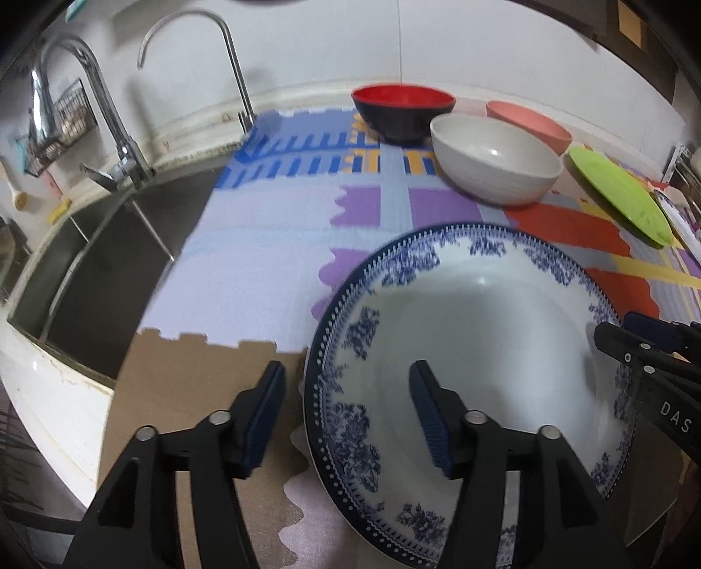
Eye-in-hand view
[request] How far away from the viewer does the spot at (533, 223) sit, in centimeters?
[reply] about 18.6 centimeters
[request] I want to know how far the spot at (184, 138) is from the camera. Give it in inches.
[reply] about 14.7 inches
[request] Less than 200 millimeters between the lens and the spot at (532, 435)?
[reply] yes
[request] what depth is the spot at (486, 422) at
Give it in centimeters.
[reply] about 6.9 centimeters
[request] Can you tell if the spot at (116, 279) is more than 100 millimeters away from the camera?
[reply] yes
